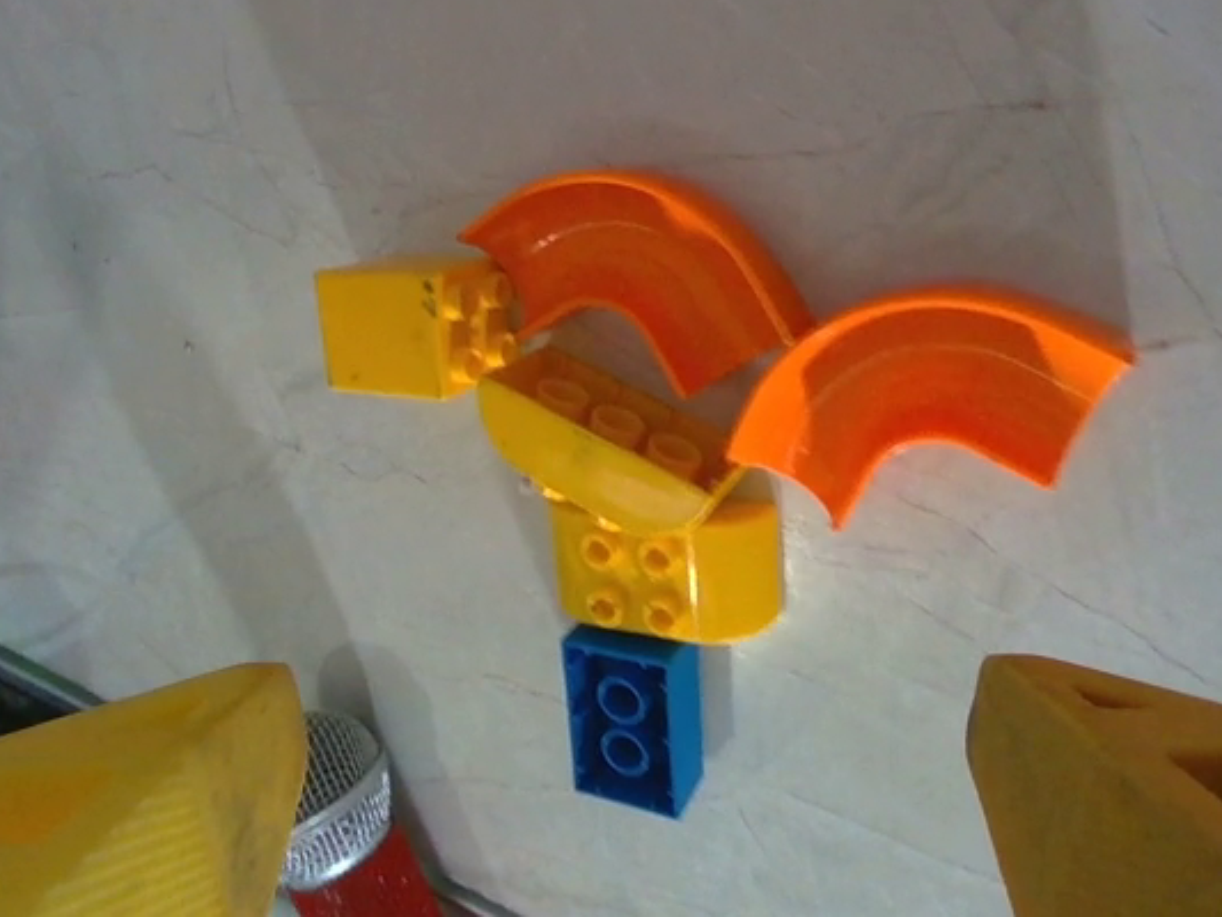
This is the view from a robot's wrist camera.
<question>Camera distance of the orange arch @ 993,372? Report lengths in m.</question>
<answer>Approximately 0.187 m.</answer>
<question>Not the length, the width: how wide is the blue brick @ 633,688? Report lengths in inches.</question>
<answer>About 1.4 in, judging by the image.</answer>
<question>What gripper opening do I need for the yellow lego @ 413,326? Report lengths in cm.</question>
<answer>My estimate is 4.8 cm.</answer>
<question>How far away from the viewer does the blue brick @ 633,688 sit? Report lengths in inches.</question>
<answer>Approximately 9.1 in.</answer>
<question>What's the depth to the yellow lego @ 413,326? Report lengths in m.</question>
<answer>Looks like 0.222 m.</answer>
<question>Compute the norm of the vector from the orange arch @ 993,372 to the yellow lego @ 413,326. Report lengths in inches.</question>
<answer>Roughly 5.3 in in a straight line.</answer>
